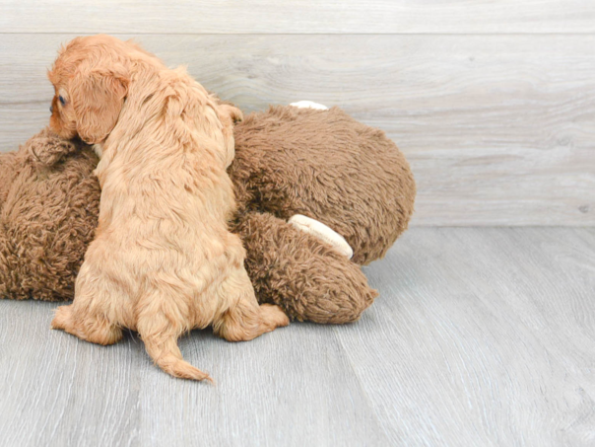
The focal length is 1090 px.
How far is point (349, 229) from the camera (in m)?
1.072
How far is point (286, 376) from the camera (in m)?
0.946
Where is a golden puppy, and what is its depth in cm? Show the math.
Position in the image: (155, 204)
Edges: (116, 38), (196, 379)
Size in the image = √((196 - 116)² + (379 - 38)²) = 350 px
Actual size ≈ 31.8 cm
Distance from the camera = focal length · actual size / size in the image = 1090 · 31.8 / 350 = 99.0 cm
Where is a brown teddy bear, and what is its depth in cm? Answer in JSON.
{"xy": [58, 218], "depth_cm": 105.1}
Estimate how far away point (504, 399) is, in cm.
92.5
